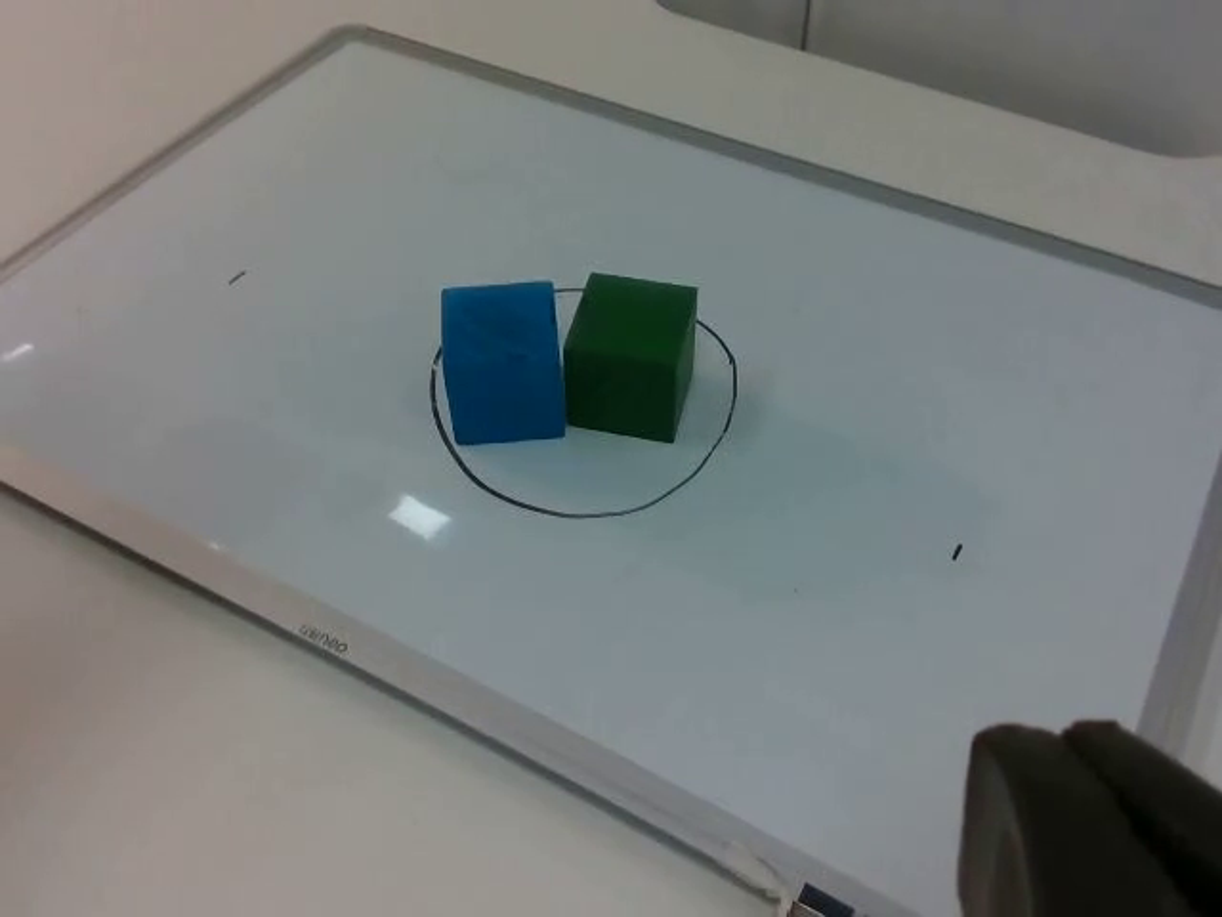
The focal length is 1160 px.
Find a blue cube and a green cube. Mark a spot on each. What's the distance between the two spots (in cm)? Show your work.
Blue cube: pixel (499, 329), depth: about 48.8 cm
Green cube: pixel (631, 348), depth: about 47.9 cm
Offset across the image: about 5.6 cm
Depth offset = 48.8 - 47.9 = 0.9 cm
Total distance = sqrt(offset across the image^2 + depth offset^2) = sqrt(5.6^2 + 0.9^2) = 5.7 cm
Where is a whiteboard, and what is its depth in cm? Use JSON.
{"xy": [930, 543], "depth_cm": 47.8}
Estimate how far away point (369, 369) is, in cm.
54.9
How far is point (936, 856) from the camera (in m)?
0.392
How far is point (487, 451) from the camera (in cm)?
51.3
